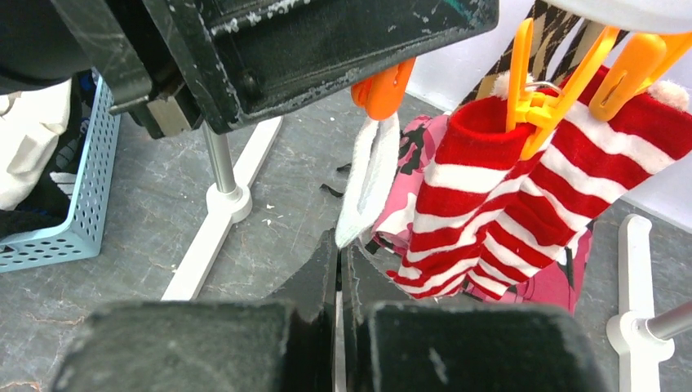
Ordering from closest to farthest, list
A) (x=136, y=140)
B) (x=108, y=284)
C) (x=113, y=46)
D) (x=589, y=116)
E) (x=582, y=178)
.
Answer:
1. (x=113, y=46)
2. (x=589, y=116)
3. (x=582, y=178)
4. (x=108, y=284)
5. (x=136, y=140)

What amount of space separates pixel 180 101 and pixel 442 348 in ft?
0.260

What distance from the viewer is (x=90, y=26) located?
2.89 inches

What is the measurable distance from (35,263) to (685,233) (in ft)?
2.902

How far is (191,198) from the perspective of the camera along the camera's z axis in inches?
19.26

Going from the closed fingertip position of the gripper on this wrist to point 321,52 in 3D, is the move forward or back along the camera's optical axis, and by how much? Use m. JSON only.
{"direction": "back", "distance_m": 0.052}

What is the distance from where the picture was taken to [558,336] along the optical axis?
3.1 centimetres

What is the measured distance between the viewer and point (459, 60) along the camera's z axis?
0.600 metres

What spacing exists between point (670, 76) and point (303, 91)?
57.4 cm

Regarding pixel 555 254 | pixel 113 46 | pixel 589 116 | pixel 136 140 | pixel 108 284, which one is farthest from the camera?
pixel 136 140

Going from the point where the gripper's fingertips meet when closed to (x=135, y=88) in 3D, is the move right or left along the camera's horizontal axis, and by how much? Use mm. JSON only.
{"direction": "left", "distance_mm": 46}

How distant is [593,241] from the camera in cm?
50.8

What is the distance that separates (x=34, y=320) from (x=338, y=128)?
1.522ft

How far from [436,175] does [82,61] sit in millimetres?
137

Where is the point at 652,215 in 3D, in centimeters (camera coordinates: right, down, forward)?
(48.2, 2.8, 54.7)

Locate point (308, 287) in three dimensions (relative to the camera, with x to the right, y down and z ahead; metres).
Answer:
(-0.009, 0.022, 0.085)

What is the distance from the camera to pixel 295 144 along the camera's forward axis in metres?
0.566

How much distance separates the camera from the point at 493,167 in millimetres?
156

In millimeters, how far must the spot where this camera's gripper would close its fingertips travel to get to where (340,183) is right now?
381

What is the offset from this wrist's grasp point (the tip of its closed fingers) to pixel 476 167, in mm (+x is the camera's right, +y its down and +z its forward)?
(60, -30, 7)

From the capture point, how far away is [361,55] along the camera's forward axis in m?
0.100

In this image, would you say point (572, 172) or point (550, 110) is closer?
point (550, 110)

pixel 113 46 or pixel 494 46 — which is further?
pixel 494 46

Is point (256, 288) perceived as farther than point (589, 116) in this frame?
Yes

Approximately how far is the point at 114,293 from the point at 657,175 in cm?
76.7

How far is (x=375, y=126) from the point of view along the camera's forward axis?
134 millimetres

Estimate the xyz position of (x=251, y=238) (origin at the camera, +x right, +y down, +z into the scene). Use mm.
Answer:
(-121, 55, 462)
